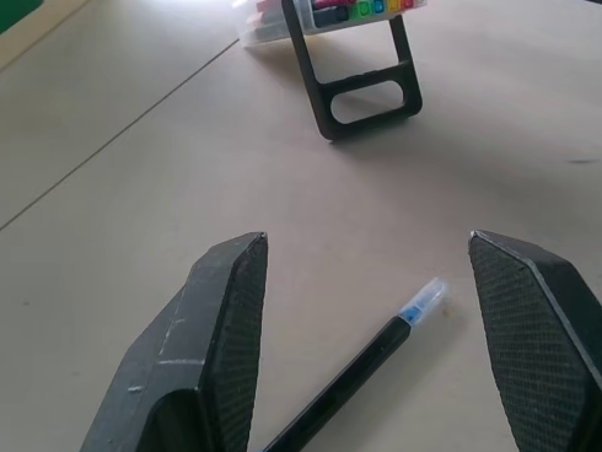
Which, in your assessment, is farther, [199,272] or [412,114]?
[412,114]

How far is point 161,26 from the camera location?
1.277 ft

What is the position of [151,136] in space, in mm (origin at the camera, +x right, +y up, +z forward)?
(-91, 55, 300)

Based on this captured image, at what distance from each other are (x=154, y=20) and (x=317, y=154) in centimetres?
20.1

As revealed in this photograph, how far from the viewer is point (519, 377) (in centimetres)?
7.8

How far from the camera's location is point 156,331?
0.07 m

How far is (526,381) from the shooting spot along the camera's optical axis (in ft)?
0.24

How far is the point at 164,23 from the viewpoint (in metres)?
0.39

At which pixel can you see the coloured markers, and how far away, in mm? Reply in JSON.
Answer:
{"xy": [371, 0], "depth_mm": 271}

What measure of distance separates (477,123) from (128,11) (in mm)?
292

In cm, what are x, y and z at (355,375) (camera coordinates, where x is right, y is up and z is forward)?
(2.3, -6.2, 20.1)

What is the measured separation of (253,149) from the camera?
30.0cm

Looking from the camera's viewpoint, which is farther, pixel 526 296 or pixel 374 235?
pixel 374 235

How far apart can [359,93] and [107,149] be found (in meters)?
0.17

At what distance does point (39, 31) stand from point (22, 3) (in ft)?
0.08

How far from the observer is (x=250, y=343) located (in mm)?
78

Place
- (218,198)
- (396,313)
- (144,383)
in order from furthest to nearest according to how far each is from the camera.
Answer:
(218,198)
(396,313)
(144,383)

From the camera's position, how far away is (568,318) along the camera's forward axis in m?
0.06
